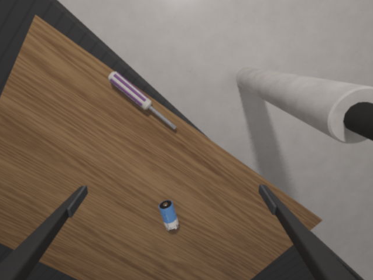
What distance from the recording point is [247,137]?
41.55 inches

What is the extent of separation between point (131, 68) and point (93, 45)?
60 mm

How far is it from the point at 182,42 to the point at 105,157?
27.59 inches

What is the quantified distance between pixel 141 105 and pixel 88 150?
0.13 meters

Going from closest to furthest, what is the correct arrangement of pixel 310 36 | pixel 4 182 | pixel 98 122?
pixel 98 122 → pixel 4 182 → pixel 310 36

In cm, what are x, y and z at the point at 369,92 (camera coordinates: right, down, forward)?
(26.4, -6.9, 31.3)

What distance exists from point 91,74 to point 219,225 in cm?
35.4

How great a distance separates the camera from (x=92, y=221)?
0.42 metres

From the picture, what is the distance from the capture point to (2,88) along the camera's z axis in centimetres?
33.4

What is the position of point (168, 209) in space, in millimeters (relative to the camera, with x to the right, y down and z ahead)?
(-33, 123, 382)

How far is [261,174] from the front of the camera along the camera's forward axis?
1127 mm

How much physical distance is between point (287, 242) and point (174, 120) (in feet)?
1.12

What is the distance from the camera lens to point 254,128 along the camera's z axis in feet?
3.40

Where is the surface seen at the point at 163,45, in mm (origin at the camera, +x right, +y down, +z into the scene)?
(-99, -399, 910)

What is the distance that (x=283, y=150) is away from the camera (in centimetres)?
107.9

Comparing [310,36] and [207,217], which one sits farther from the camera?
[310,36]

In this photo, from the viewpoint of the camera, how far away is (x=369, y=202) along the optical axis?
1.19 metres

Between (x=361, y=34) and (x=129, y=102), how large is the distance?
3.445ft

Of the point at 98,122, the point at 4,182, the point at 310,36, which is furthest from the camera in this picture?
the point at 310,36

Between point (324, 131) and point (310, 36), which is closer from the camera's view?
point (324, 131)

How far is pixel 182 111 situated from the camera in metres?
1.01

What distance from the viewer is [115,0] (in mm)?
853

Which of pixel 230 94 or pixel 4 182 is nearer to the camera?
pixel 4 182
